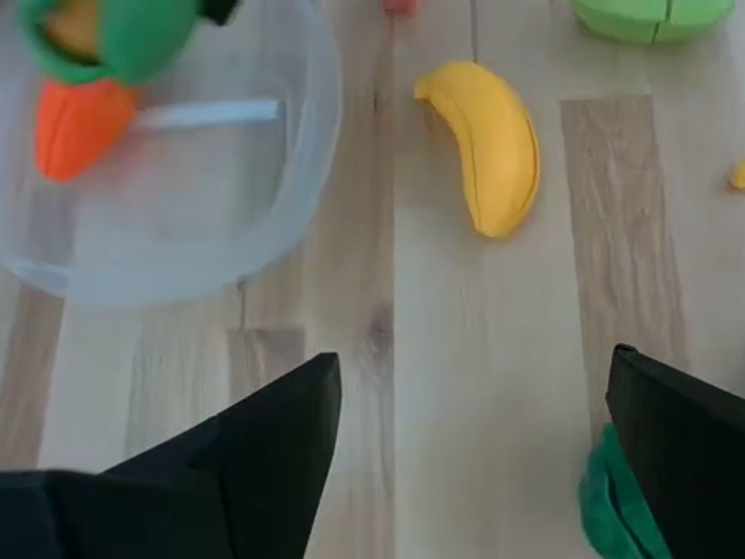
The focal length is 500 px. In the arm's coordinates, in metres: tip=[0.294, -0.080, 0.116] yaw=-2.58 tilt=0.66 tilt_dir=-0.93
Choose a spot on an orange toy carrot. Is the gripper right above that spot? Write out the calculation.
Orange toy carrot: at (86, 114)
Where the gripper would land: (466, 410)
Gap right in the image: about -0.184 m
Gap up in the image: about 0.142 m
Image right, in the arm's axes = (cos(yaw), sin(yaw)) = (cos(-2.58), sin(-2.58)) = (-0.846, -0.533)
Image up, in the arm's axes = (-sin(yaw), cos(yaw)) = (0.533, -0.846)
Move = gap right * image right + gap up * image up = -0.184 * (-0.846, -0.533) + 0.142 * (0.533, -0.846) = (0.231, -0.022) m
Goal = tip + move = (0.294, -0.080) + (0.231, -0.022) = (0.525, -0.102) m
Distance to move = sqrt(0.231^2 + (-0.022)^2) = 0.232 m
Lined up (within 0.02 m)? 0.232 >= 0.02, so no
